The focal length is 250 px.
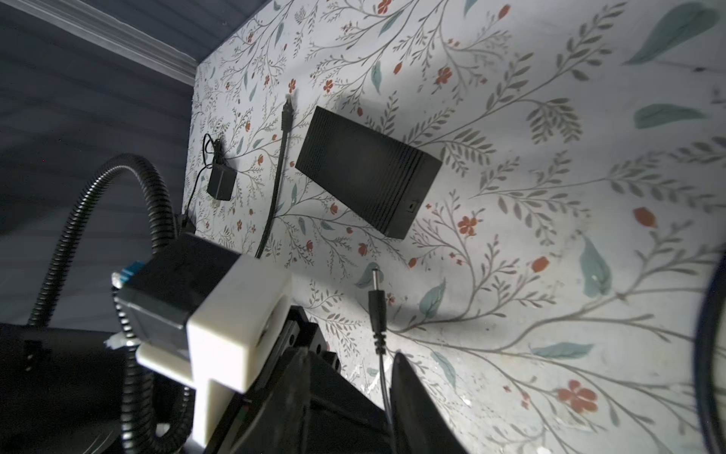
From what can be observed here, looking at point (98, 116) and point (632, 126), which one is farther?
point (98, 116)

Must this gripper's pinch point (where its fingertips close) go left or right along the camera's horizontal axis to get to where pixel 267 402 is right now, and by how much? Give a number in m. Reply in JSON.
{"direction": "left", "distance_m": 0.021}

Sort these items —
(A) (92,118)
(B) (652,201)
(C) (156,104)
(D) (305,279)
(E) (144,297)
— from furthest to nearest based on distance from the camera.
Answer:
(C) (156,104) → (A) (92,118) → (D) (305,279) → (B) (652,201) → (E) (144,297)

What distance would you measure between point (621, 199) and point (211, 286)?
0.647ft

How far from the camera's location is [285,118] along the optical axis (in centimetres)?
32.6

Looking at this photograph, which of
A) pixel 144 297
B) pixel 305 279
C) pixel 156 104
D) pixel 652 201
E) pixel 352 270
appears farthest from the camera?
pixel 156 104

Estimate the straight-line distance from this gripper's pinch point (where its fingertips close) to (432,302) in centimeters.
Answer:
12.2

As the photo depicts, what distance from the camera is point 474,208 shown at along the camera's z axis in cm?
18.2

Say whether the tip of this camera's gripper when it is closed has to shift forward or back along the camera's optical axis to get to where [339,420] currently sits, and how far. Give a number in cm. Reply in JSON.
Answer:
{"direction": "forward", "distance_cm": 2.5}

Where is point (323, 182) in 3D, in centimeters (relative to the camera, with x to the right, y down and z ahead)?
(-2.6, -3.6, 25.0)

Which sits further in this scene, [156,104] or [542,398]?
[156,104]

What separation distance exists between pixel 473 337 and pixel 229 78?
53.6 cm

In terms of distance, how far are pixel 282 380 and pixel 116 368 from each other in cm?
11.4

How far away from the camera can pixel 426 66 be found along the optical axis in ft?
0.71

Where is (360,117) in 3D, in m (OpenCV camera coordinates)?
(0.011, -0.099, 0.260)

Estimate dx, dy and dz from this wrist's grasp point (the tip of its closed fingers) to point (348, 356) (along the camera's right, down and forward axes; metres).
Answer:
(0.000, 0.073, 0.152)

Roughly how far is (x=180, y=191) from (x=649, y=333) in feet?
2.60

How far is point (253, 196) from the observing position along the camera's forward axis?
38.7 centimetres

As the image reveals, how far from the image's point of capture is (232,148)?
44.4 cm

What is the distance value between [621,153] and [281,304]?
0.19 m

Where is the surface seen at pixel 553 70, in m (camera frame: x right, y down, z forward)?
(0.127, -0.087, 0.158)

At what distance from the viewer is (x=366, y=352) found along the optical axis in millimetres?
233

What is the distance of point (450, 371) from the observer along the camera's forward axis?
0.607 ft

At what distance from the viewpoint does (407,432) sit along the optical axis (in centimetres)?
6.8

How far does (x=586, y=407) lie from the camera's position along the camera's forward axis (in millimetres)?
138

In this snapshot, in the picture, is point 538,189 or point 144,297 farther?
point 538,189

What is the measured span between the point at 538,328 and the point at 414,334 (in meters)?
0.08
